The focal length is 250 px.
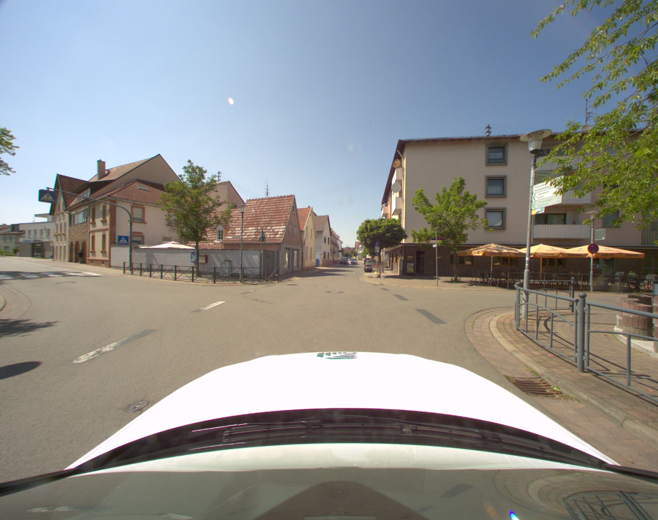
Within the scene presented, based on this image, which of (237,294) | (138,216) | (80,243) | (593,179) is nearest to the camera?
(593,179)

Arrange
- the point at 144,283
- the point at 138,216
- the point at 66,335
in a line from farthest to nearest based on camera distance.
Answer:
the point at 138,216
the point at 144,283
the point at 66,335

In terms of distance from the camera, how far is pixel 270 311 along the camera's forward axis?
6872mm

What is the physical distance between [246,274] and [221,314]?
11.4 m

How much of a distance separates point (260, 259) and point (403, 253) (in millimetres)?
12909

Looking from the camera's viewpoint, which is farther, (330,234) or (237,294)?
(330,234)

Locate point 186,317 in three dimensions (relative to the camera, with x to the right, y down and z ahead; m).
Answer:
(-3.68, 1.46, 6.16)

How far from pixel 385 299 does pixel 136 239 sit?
30089mm

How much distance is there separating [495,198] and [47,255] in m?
70.9

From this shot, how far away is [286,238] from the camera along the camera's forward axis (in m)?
22.4

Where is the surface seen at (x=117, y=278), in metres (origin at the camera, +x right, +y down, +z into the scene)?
(-14.60, 1.30, 16.65)

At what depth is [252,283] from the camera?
1479 cm

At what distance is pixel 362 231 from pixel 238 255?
10209mm

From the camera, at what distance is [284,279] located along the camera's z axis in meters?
18.1

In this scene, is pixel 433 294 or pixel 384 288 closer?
pixel 433 294

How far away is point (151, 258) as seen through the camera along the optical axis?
2092 centimetres

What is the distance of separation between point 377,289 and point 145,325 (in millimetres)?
9277

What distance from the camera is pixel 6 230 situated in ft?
253

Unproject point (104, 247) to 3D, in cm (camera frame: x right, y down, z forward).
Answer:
(-2476, -114, 2659)

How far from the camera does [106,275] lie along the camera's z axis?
18533 millimetres

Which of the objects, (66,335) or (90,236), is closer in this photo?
(66,335)

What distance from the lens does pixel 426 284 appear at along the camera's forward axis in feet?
52.9

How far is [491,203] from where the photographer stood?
21.8 meters
